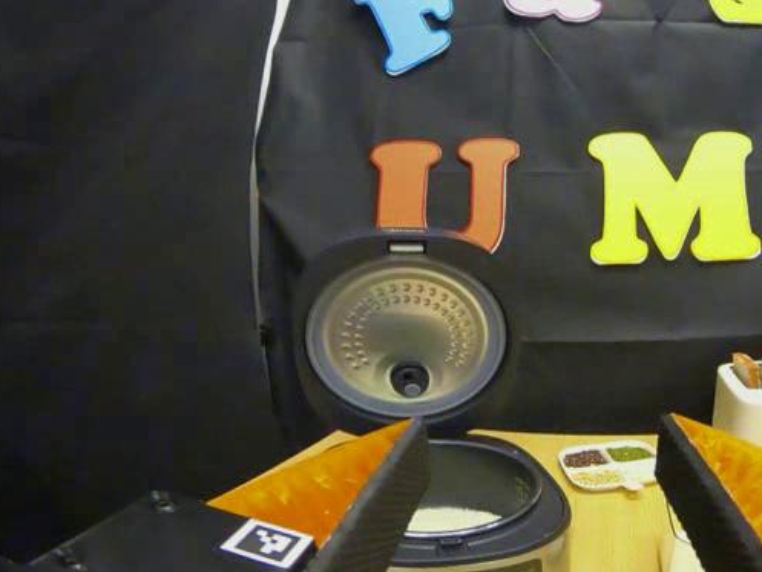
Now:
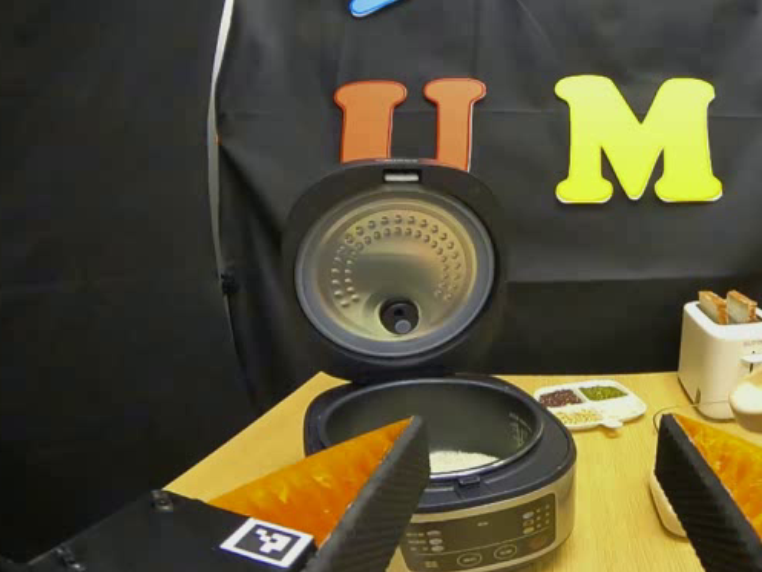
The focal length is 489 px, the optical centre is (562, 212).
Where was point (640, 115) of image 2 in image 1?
[675, 172]
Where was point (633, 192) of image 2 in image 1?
[669, 252]
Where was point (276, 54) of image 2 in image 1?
[314, 112]
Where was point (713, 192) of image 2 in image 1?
[752, 249]
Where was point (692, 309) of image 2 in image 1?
[725, 371]
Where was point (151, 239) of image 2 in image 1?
[188, 287]
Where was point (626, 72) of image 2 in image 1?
[660, 128]
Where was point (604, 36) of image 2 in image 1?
[638, 90]
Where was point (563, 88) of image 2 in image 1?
[596, 146]
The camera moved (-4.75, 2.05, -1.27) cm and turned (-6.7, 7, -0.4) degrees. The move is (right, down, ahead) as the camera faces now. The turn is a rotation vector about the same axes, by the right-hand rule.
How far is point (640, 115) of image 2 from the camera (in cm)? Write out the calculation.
In image 1: (675, 172)
Lens distortion: too large to triangulate
Estimated depth ≈ 95.0 cm
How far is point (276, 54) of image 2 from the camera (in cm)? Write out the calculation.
In image 1: (314, 112)
Lens distortion: too large to triangulate
Estimated depth ≈ 86.4 cm
